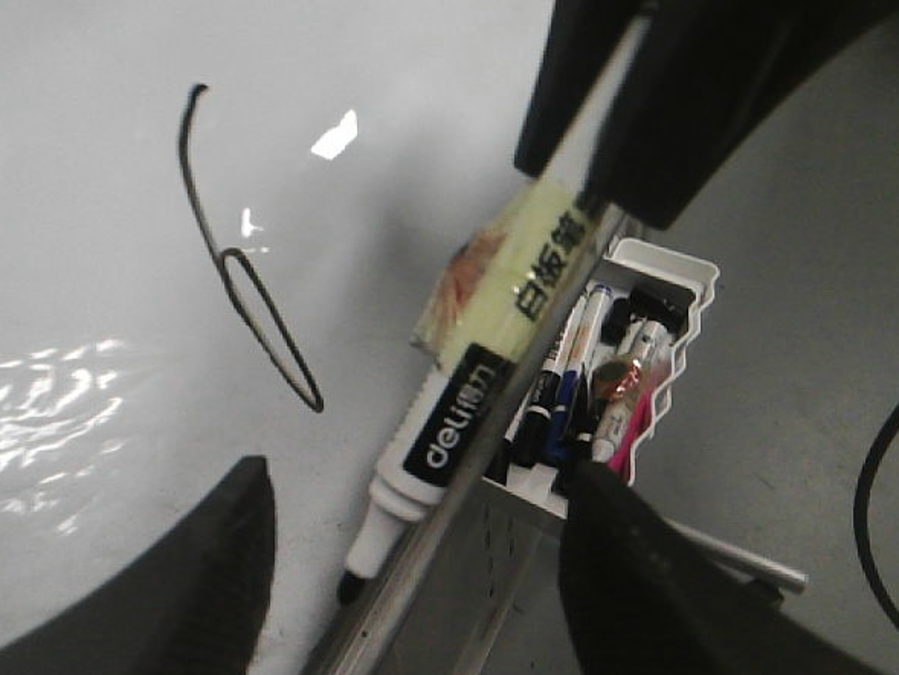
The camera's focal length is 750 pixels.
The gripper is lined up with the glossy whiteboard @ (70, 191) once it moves 0.093 metres to the left and 0.027 metres up.
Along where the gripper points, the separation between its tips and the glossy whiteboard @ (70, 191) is 0.106 metres.
